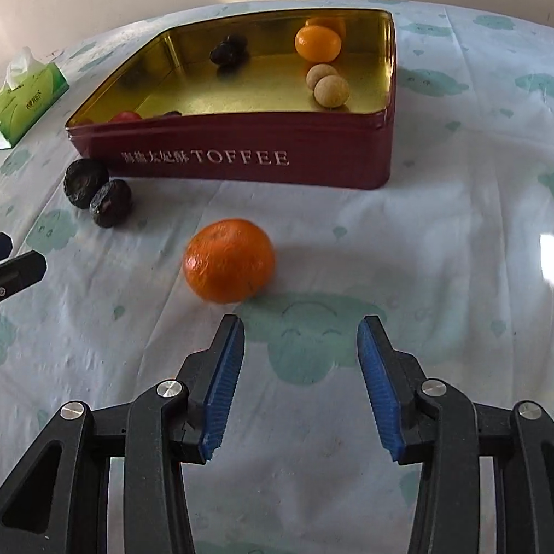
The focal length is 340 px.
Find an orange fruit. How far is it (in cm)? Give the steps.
Pixel: (230, 255)
Edge pixels: (187, 282), (270, 240)
Span in the image = √((270 − 187)² + (282 − 240)²) = 93 px
Real span ≈ 4.1 cm
Distance from the camera = focal length × real span ÷ span in the image = 340 × 4.1 ÷ 93 = 15.0 cm
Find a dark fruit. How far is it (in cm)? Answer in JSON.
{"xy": [87, 174], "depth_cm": 20.5}
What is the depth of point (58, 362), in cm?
14.9
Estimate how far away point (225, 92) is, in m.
0.273
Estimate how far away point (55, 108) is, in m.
0.355
